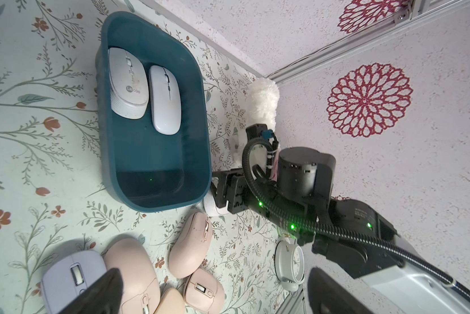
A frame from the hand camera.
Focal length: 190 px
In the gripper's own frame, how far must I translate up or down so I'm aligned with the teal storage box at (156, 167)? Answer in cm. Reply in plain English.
The gripper should go 5.2 centimetres down.
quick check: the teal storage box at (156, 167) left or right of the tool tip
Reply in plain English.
Easy: left.
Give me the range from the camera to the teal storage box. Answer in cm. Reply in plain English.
About 31.6 centimetres from the camera.
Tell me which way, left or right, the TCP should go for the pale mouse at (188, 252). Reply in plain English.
Left, as far as I can tell.
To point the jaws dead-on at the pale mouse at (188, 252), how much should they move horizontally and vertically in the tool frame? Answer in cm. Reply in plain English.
Shift 4.8 centimetres left and 16.6 centimetres down.
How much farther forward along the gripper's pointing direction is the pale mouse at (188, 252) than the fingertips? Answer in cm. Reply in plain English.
Roughly 15.9 centimetres.
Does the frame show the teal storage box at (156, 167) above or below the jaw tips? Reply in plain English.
In the frame, the teal storage box at (156, 167) is above the jaw tips.
